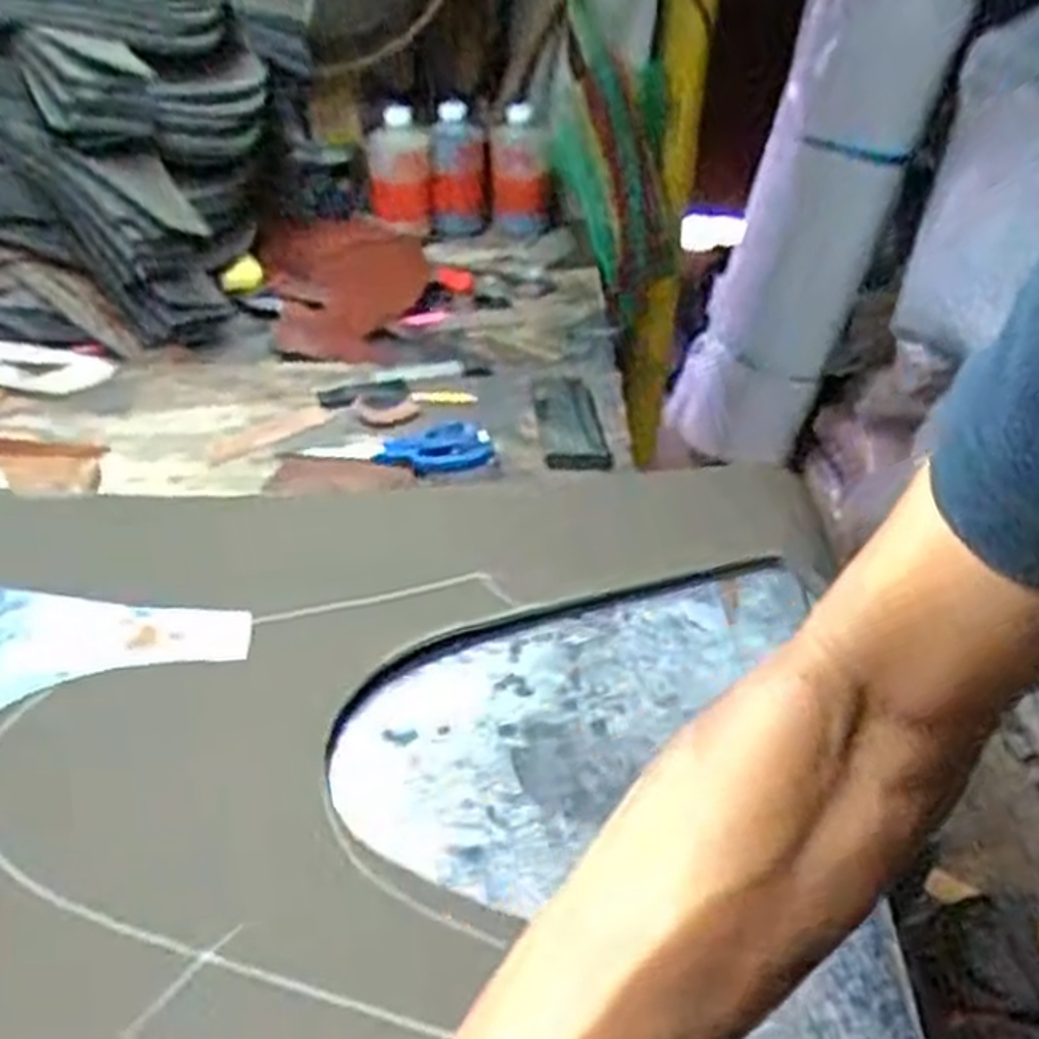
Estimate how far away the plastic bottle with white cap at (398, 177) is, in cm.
134.9
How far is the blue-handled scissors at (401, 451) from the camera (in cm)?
90.7
